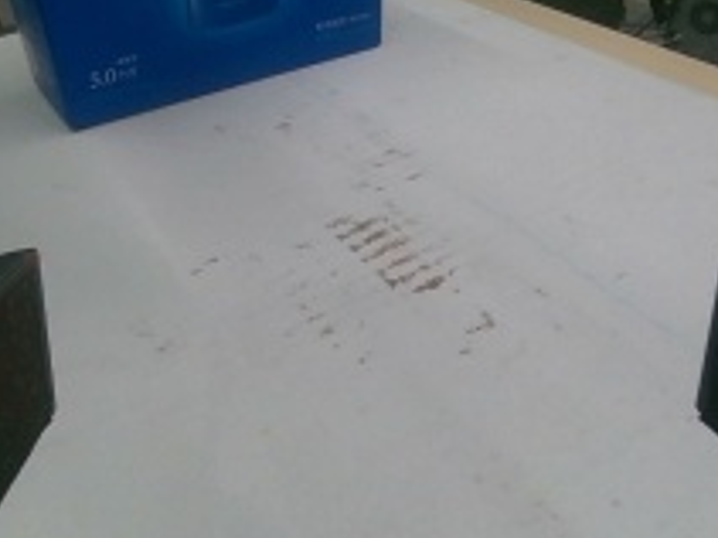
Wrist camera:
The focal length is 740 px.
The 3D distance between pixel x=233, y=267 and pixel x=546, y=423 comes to 17.1 cm.
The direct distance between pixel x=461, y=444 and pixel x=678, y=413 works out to 8.4 cm.
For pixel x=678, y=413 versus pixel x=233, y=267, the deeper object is pixel x=233, y=267.
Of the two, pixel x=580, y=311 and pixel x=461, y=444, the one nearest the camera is pixel x=461, y=444.
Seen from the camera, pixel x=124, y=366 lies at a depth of 32.7 cm.
